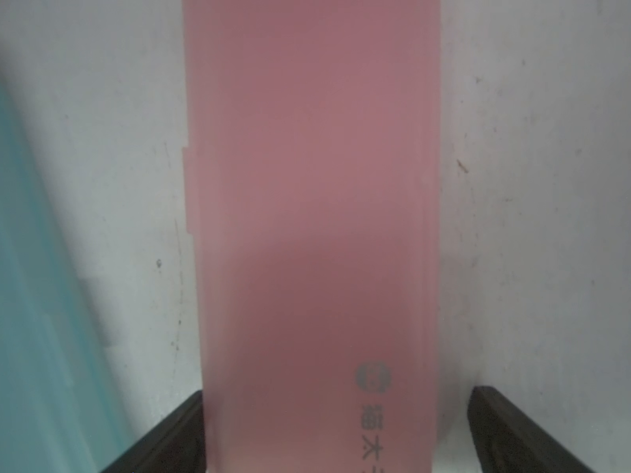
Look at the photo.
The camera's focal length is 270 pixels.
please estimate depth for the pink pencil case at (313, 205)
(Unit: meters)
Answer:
0.092
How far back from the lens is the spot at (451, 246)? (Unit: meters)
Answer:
0.090
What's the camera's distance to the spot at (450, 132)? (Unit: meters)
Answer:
0.089
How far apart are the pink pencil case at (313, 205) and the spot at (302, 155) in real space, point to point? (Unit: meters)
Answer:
0.016
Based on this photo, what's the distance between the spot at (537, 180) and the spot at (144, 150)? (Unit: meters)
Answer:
0.135
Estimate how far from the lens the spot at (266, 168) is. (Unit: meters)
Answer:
0.091
